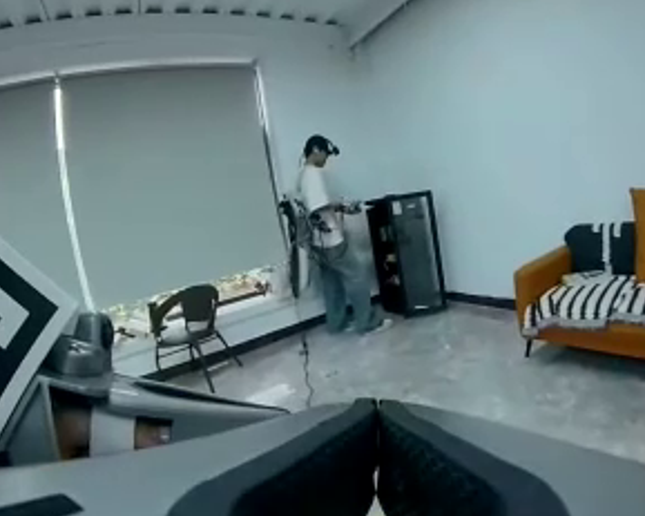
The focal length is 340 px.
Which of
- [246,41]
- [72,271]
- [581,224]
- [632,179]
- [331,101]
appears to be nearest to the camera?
[632,179]

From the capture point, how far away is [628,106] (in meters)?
1.261

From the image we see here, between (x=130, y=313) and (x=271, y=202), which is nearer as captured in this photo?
(x=130, y=313)

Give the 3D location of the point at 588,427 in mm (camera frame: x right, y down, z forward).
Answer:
(1019, 700, 1007)

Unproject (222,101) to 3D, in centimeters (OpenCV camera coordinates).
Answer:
(-93.4, -138.3, 284.0)

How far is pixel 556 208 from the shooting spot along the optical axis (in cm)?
181.2

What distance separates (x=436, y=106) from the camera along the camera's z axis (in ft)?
8.149

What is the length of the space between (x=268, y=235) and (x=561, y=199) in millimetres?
2366

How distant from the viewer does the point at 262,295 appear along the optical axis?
3033 mm

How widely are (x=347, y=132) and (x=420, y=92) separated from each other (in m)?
0.850

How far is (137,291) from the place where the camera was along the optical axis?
2.628 metres

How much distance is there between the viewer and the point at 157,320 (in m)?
2.494

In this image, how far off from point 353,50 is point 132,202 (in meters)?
2.600

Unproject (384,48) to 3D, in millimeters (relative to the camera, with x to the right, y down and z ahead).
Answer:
(545, -2005, 2823)

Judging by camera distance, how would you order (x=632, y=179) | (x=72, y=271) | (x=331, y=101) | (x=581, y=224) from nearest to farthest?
1. (x=632, y=179)
2. (x=581, y=224)
3. (x=72, y=271)
4. (x=331, y=101)

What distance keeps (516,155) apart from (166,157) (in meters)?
2.722

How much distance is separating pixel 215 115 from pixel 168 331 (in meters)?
1.850

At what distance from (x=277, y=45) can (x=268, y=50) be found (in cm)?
10.5

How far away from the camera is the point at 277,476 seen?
72mm

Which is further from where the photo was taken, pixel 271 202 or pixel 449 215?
pixel 271 202

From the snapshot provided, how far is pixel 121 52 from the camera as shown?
232.2cm

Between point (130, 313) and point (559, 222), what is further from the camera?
point (130, 313)

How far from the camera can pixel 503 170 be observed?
6.892 ft
